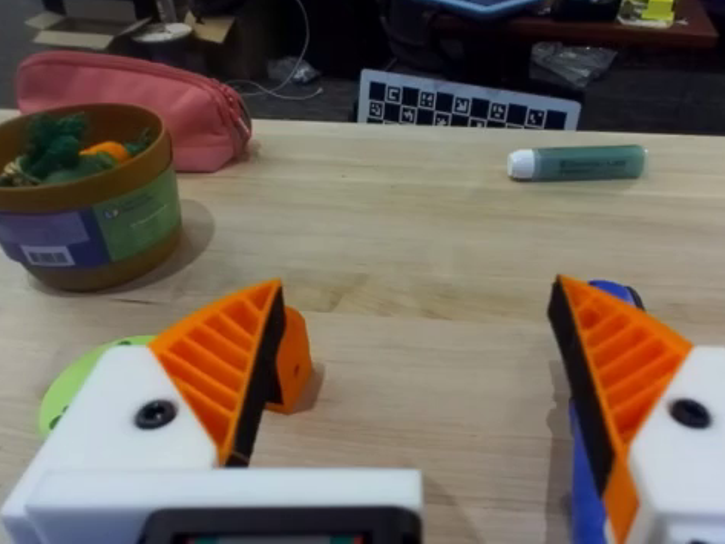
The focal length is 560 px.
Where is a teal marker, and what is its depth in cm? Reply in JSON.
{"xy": [603, 161], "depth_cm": 54.5}
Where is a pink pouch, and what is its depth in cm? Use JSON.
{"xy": [63, 77], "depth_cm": 55.8}
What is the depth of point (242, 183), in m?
0.553
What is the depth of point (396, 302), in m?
0.417
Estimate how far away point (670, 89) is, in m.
2.963
